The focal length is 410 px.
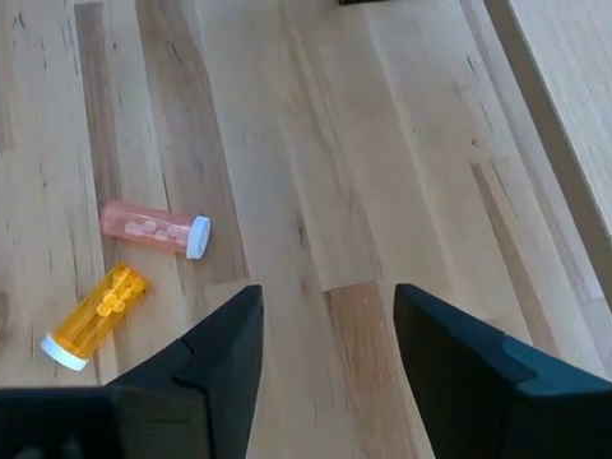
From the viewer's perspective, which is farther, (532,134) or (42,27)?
(532,134)

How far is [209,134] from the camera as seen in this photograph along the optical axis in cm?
28.8

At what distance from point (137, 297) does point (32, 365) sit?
6.8 cm

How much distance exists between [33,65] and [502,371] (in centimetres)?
34.1

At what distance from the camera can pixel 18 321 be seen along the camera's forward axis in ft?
0.78

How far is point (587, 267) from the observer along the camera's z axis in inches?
11.93

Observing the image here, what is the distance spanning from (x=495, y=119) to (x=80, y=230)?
12.22 inches

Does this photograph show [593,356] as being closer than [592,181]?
No

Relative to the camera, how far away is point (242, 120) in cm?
29.5

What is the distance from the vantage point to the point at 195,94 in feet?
0.97

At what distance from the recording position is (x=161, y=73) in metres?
0.30

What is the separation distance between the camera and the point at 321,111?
30.5 centimetres

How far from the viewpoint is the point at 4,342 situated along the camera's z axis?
23.5 centimetres

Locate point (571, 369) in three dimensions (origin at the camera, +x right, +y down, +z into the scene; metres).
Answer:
(0.041, 0.022, 0.064)

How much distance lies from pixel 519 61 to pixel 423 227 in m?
0.14

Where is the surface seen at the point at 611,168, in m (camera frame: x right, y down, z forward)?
(0.111, -0.022, 0.151)

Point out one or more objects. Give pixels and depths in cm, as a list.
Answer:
- orange bottle [94,314]: 23.5 cm
- pink bottle [153,226]: 25.7 cm

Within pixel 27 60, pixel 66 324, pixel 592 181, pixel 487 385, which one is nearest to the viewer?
pixel 487 385
